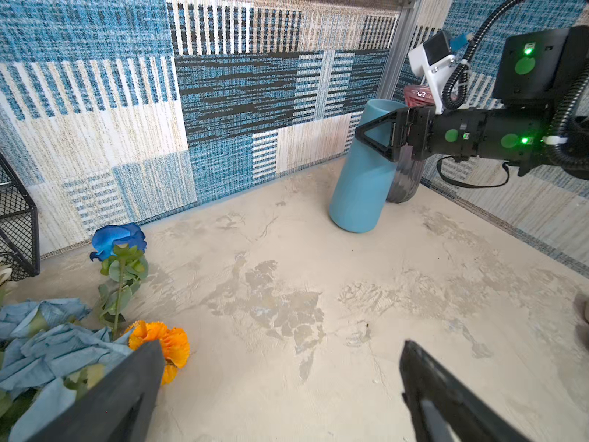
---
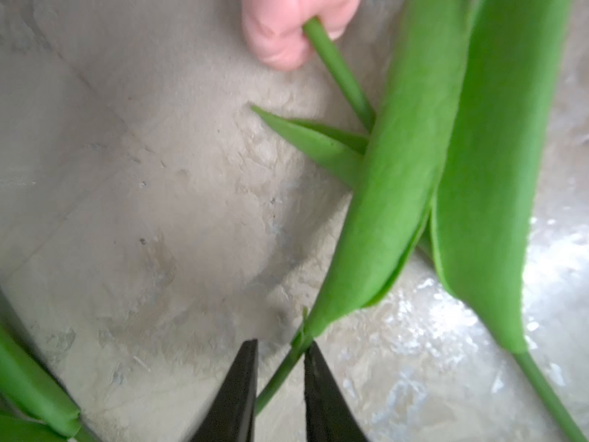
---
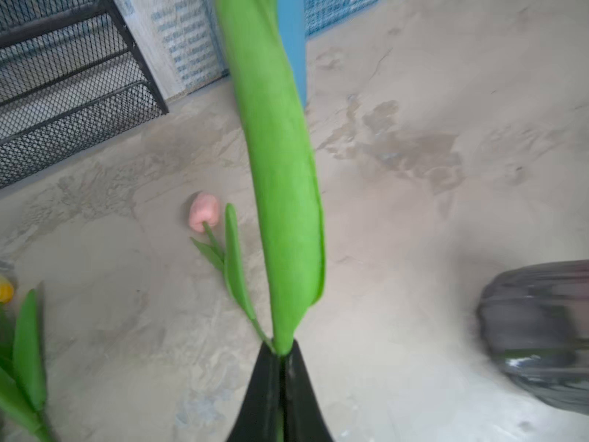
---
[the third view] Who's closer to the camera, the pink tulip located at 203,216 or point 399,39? Comparing the pink tulip located at 203,216 with point 399,39, the nearer to the camera is the pink tulip located at 203,216.
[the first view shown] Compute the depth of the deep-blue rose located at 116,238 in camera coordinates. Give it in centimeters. The photo places the deep-blue rose located at 116,238 at a depth of 33.2 cm.
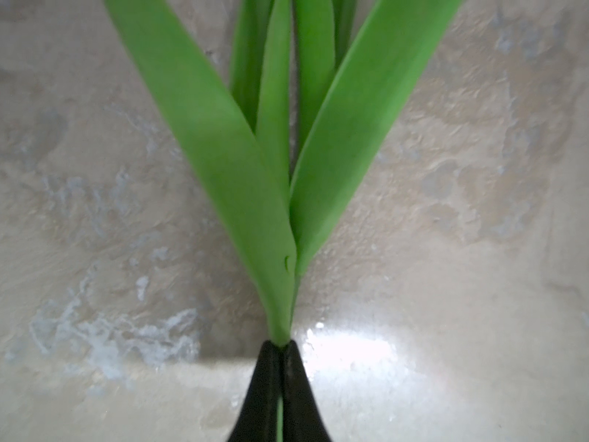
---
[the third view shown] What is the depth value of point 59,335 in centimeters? The distance from the camera to point 59,335 is 25.0 cm.
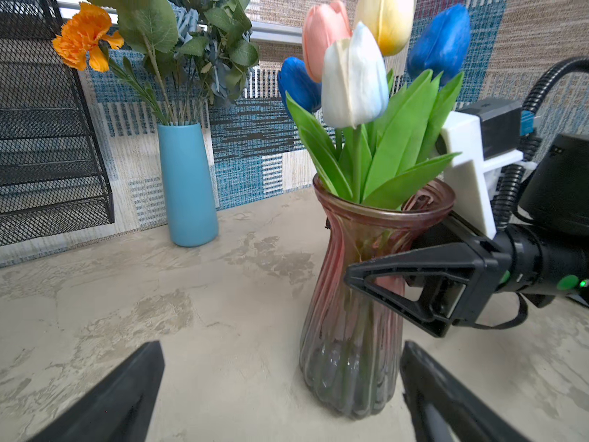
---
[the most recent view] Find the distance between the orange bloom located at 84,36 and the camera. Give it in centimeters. The orange bloom located at 84,36 lies at roughly 26.3 cm from the camera.
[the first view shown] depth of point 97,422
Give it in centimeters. The distance between the lens and point 97,422 is 5.9 cm.
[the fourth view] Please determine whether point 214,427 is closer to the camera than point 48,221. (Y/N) N
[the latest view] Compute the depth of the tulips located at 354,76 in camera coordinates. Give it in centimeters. The tulips located at 354,76 are at a depth of 11.9 cm.
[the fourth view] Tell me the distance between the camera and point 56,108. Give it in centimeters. The depth of point 56,108 is 7.7 cm.
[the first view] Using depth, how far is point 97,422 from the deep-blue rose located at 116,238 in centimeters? The real-world distance between point 97,422 and the deep-blue rose located at 116,238 is approximately 34.0 cm.
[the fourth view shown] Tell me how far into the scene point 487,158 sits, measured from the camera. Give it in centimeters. Point 487,158 lies at roughly 9.7 cm from the camera.
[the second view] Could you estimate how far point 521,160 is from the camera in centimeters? The camera is separated from point 521,160 by 7.3 cm.
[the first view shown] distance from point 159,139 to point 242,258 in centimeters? As the crow flies, point 159,139 to point 242,258 is 24.0 cm.
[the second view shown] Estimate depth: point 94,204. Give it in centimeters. From where the picture was taken, point 94,204 is about 11.2 cm away.
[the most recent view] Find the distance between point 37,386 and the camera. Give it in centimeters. Along the camera's viewing axis, point 37,386 is 25.6 cm out.
